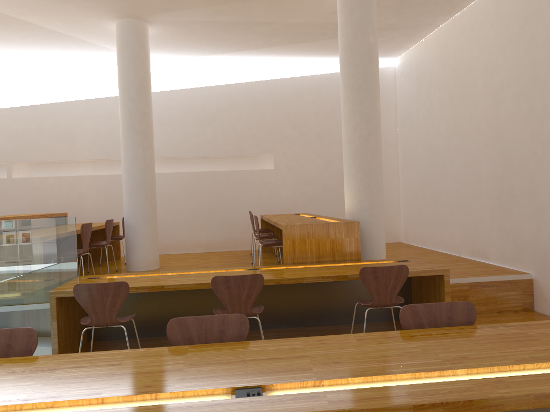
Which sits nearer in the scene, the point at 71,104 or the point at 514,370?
the point at 514,370

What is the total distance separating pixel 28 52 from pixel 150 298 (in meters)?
5.08

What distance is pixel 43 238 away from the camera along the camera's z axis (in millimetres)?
4331

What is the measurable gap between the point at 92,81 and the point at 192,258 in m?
3.52

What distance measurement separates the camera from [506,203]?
5243 mm

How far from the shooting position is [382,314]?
15.2ft

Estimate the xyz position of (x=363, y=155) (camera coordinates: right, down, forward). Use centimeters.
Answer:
(95, -54, 509)

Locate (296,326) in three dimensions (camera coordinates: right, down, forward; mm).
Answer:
(208, 1152, 4551)

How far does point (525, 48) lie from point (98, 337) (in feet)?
16.5

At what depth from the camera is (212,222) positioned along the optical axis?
8.15 m

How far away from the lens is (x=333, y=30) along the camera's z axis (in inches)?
263

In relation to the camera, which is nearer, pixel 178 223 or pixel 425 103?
pixel 425 103

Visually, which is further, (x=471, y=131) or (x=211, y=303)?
(x=471, y=131)

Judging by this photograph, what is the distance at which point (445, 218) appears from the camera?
6.72 metres

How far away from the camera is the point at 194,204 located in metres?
8.11

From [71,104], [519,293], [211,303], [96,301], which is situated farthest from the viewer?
[71,104]

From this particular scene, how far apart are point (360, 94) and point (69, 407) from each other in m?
4.28

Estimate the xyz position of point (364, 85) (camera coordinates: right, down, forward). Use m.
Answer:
(0.95, -1.29, 5.08)

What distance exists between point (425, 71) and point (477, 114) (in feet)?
5.67

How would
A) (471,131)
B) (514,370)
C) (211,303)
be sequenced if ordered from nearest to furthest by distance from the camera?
(514,370), (211,303), (471,131)

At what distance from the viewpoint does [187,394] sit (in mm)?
1610

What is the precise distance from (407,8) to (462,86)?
1200mm

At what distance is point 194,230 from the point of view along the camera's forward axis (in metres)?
8.12
